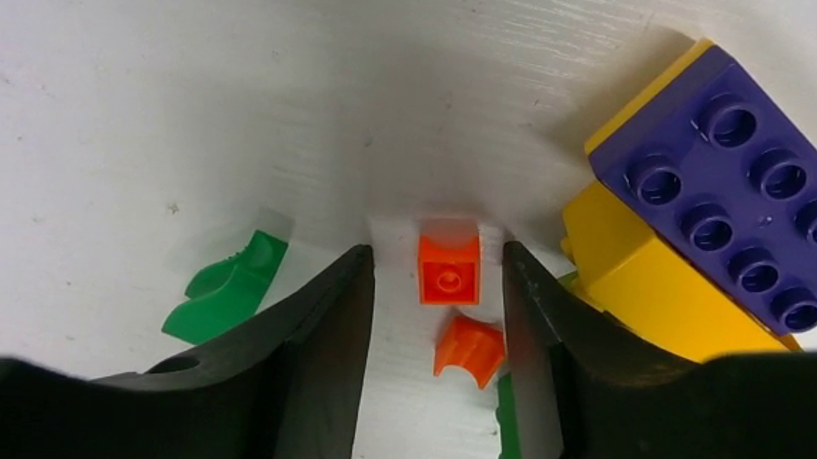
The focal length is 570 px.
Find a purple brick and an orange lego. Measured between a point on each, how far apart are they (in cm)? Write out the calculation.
Purple brick: at (709, 163), depth ≈ 10.2 cm
Orange lego: at (472, 345), depth ≈ 16.2 cm
Offset across the image ≈ 6.5 cm
Depth offset = 16.2 − 10.2 = 6.0 cm
Straight-line distance = √(offset across the image² + depth offset²) = √(6.5² + 6.0²) = 8.8 cm
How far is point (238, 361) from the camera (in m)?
0.075
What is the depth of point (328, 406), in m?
0.093
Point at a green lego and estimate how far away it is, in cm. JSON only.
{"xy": [224, 292], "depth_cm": 13.8}
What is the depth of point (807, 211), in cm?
10.6
